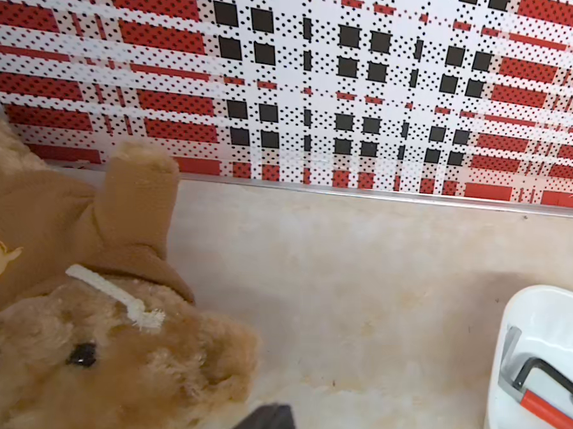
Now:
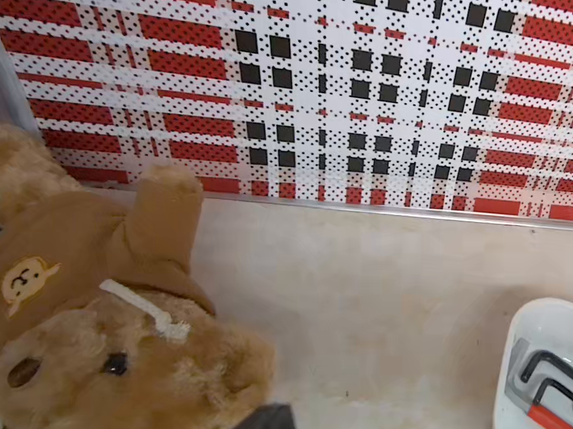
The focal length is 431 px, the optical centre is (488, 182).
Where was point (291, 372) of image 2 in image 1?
[274, 362]
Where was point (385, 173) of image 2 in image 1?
[373, 155]
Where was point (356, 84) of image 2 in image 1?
[343, 62]
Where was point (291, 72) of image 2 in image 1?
[274, 48]
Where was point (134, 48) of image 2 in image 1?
[104, 18]
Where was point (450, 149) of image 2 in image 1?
[441, 132]
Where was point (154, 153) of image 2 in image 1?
[128, 131]
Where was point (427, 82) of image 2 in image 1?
[417, 61]
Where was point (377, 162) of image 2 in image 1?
[365, 145]
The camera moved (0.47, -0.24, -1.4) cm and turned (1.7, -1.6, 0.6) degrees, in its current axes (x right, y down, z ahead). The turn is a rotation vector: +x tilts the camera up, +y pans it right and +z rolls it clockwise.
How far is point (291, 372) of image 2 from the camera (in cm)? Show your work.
Same point in image 1: (274, 362)
Lens distortion: small, but non-square pixels can throw off triangulation
Depth by eye ~ 36.6 cm
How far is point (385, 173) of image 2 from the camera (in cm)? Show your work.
Same point in image 1: (373, 155)
Lens distortion: small
With the camera's turn undone = (373, 155) rotated by (-1.7, 1.6, -0.6) degrees = (386, 169)
Parallax in y = 169 - 173 = -4 px, too small to triangulate
Depth by eye ~ 56.0 cm
